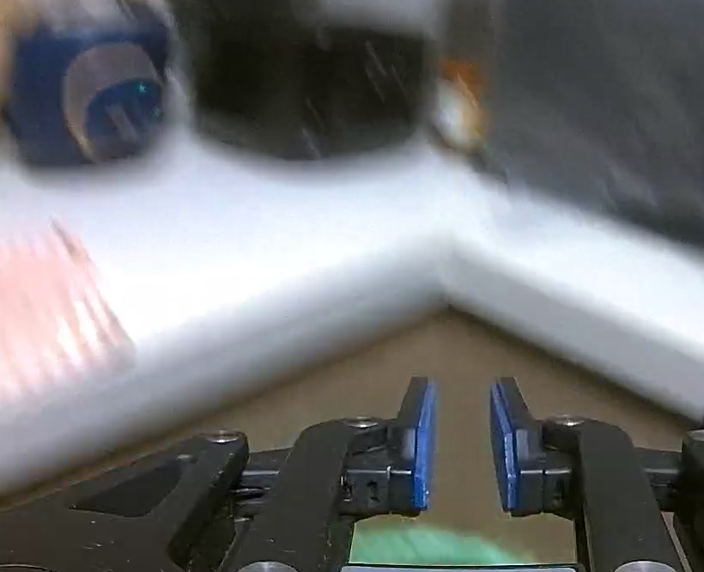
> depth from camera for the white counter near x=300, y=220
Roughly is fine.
64 centimetres
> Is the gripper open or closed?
The gripper is open, with a gap between its two fingers.
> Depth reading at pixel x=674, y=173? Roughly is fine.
55 centimetres
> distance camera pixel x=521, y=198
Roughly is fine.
70 centimetres
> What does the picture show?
A black gripper with blue-padded fingertips is in front of a white counter corner, with a blurry pink striped item, a dark blue object and a black object on the counter.
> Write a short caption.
A robot gripper approaches the corner of a white counter in a motion-blurred view.
